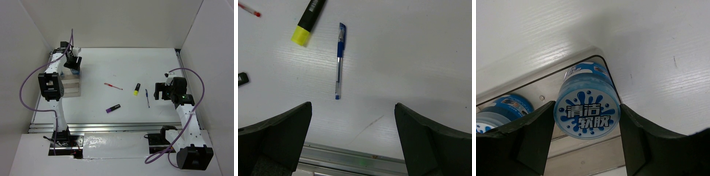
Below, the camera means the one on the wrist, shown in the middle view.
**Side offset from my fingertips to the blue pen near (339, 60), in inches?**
left: 1.3

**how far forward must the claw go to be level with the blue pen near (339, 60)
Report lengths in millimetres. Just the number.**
141

